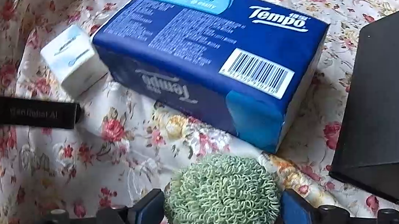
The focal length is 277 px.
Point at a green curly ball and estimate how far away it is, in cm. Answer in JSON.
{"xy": [223, 205], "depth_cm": 11.7}
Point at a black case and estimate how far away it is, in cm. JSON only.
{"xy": [387, 106], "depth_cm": 15.9}
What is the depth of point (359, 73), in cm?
20.4
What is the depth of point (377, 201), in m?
0.168
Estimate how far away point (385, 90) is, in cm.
16.8
